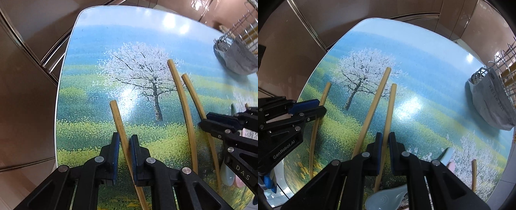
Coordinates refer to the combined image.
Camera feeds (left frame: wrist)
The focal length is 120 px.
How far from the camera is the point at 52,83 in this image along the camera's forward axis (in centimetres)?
23.5

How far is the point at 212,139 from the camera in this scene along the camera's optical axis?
13.8 cm

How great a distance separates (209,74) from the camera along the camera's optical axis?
0.172m

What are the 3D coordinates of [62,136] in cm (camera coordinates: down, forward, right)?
(3.7, 11.8, -7.8)

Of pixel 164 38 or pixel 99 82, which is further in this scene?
pixel 164 38

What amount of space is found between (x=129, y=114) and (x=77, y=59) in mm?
106

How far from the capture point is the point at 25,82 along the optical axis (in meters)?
0.154

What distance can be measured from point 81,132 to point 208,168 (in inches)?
7.34

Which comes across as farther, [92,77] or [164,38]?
[164,38]

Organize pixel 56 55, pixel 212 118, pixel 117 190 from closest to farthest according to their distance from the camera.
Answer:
pixel 117 190, pixel 212 118, pixel 56 55

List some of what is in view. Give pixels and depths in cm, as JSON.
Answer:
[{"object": "outer chopstick", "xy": [120, 125], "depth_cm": 13.1}]

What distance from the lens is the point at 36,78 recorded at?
0.582 feet

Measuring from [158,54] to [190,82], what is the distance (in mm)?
64

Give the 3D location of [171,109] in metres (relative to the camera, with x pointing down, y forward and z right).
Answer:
(0.006, 0.144, 0.054)

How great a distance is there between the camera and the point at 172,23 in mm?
199

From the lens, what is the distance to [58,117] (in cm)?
12.3

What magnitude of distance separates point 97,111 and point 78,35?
0.137 metres

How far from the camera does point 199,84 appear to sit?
0.162 metres
